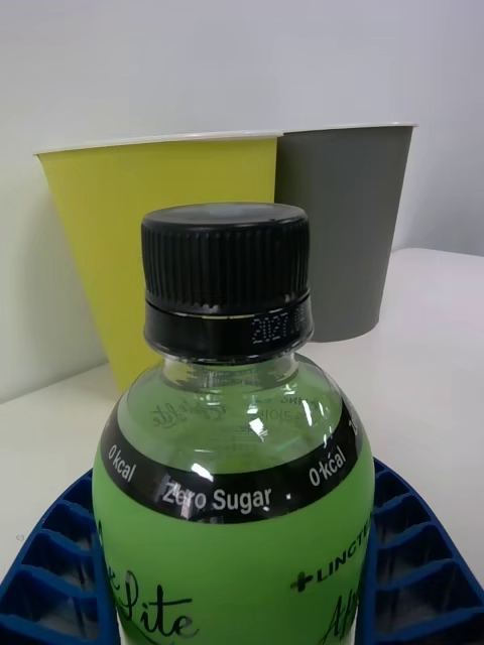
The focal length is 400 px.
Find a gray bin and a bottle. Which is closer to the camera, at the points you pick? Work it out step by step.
Gray bin: pixel (352, 194), depth ~ 40.2 cm
Bottle: pixel (236, 482), depth ~ 8.1 cm
Comparison: 8.1 < 40.2
Answer: bottle
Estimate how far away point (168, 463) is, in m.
0.08
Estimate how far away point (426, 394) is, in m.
0.36
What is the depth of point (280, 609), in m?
0.08
